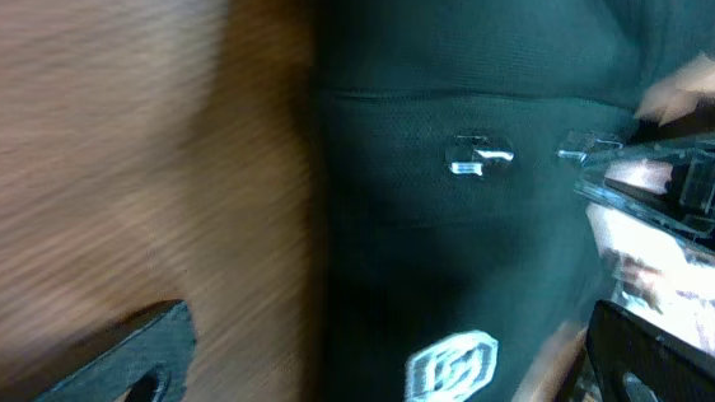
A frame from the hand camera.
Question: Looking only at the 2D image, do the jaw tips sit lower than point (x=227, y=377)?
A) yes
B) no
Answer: B

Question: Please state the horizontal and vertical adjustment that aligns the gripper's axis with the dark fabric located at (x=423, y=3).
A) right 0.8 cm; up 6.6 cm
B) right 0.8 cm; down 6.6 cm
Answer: A

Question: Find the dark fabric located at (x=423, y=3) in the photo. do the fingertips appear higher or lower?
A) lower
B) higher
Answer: A

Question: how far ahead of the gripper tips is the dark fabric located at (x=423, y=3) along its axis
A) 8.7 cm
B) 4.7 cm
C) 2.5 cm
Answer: C

